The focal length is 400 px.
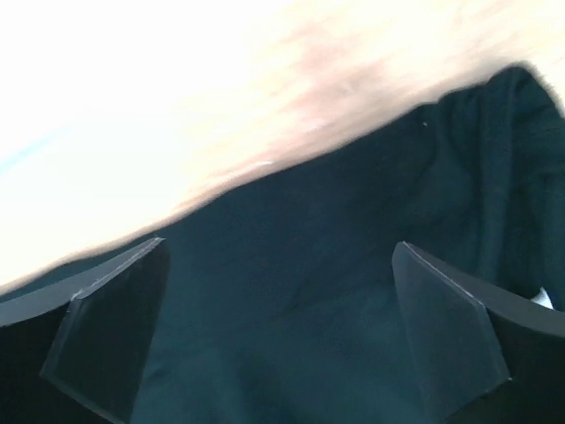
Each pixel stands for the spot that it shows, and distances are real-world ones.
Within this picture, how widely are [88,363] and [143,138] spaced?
0.227 metres

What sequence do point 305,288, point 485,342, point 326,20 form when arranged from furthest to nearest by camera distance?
point 305,288
point 326,20
point 485,342

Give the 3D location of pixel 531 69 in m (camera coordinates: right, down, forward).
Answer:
(0.124, -0.071, 0.192)

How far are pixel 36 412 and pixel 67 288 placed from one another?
0.089ft

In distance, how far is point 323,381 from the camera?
0.262 meters

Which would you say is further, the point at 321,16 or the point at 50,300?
the point at 321,16

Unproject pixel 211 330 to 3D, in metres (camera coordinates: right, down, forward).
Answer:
(-0.052, 0.087, 0.291)

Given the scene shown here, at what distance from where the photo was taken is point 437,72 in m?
0.215

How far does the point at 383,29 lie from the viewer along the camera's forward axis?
22.2cm

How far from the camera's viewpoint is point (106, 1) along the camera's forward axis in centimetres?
28.3

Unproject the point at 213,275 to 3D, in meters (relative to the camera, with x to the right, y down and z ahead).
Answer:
(-0.049, 0.045, 0.284)

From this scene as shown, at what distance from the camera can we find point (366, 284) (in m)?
0.242

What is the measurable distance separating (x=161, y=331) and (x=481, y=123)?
0.262m

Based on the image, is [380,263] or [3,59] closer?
[380,263]

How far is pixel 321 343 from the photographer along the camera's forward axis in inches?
10.20

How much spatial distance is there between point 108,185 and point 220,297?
0.412ft

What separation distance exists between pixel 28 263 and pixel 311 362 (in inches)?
10.57

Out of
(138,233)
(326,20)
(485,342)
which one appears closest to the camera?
(485,342)

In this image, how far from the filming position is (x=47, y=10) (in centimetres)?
30.3

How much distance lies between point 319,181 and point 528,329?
0.183 metres

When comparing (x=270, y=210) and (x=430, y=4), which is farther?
(x=270, y=210)

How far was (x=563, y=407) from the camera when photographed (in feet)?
0.202

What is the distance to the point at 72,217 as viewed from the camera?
1.075 ft
